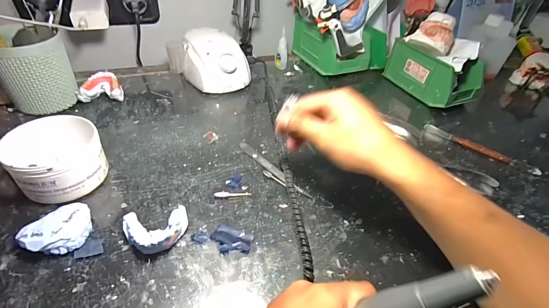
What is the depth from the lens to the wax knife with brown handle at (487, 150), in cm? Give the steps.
Edges: (423, 127), (542, 174)
Physical size parallel to the image plane: about 21.1 cm
Size in pixels = sqrt((542 - 423)^2 + (174 - 127)^2) = 128 px
Focal length: about 290 px
Depth = focal length * physical size / size in pixels = 290 * 21.1 / 128 = 47.8 cm
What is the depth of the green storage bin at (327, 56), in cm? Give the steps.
Edges: (292, 42), (386, 57)
Physical size parallel to the image plane: about 21.9 cm
Size in pixels = sqrt((386 - 292)^2 + (57 - 42)^2) = 95 px
Depth = focal length * physical size / size in pixels = 290 * 21.9 / 95 = 66.9 cm
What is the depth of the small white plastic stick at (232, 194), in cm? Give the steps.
Edges: (213, 194), (251, 194)
Physical size parallel to the image plane: about 4.8 cm
Size in pixels = 251 - 213 = 38 px
Depth = focal length * physical size / size in pixels = 290 * 4.8 / 38 = 36.6 cm
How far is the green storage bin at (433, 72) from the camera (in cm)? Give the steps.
Edges: (386, 61), (482, 87)
Physical size parallel to the image plane: about 20.6 cm
Size in pixels = sqrt((482 - 386)^2 + (87 - 61)^2) = 99 px
Depth = focal length * physical size / size in pixels = 290 * 20.6 / 99 = 60.3 cm
